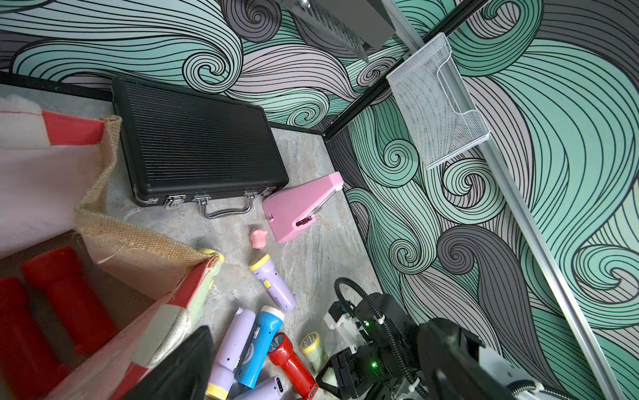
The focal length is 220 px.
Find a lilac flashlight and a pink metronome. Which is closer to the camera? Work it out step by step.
Lilac flashlight: at (263, 267), depth ≈ 44.6 cm
Pink metronome: at (291, 206), depth ≈ 49.5 cm
Depths: 44.6 < 49.5
Closer to the camera: lilac flashlight
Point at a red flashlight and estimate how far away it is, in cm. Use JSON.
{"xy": [283, 356], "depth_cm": 40.8}
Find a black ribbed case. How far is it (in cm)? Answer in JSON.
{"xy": [200, 147], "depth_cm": 42.7}
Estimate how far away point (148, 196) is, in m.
0.356
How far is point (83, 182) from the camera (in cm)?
23.5
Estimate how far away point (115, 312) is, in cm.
30.0
